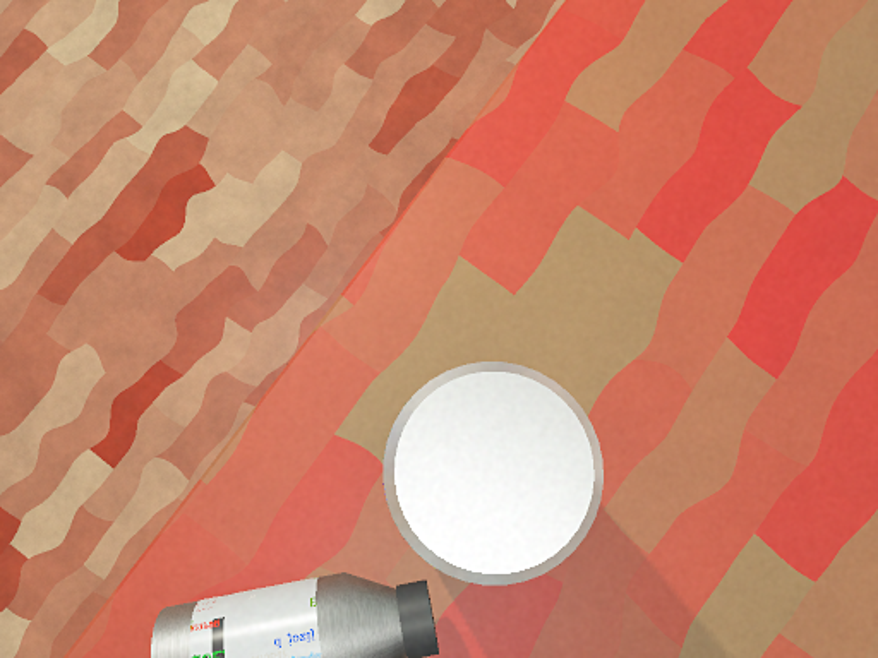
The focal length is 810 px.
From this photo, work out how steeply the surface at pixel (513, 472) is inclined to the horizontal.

0°

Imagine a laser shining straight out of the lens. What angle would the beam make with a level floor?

79°

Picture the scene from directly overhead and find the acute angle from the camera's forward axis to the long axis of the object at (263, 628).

74°

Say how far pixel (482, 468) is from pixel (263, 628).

12 cm

